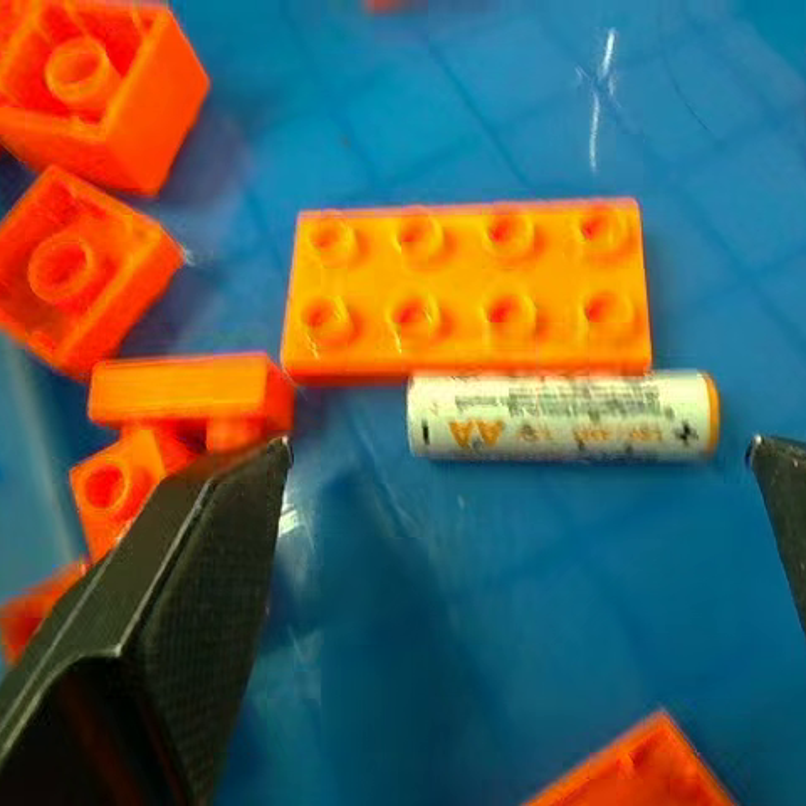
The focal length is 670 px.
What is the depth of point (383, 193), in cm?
13.9
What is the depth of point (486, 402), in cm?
10.9
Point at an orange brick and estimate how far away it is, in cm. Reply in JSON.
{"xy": [469, 287], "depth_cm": 11.7}
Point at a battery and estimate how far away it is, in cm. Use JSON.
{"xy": [565, 415], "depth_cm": 10.6}
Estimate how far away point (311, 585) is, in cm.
11.2
